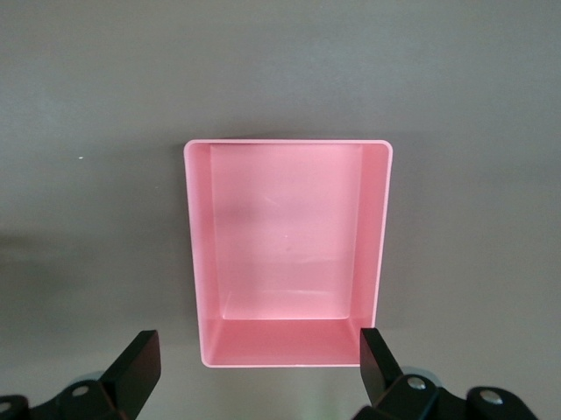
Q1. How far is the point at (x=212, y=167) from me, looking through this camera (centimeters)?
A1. 49.4 cm

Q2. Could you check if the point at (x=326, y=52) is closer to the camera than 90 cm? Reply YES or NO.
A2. YES

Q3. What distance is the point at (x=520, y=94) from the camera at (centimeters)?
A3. 46.6 cm

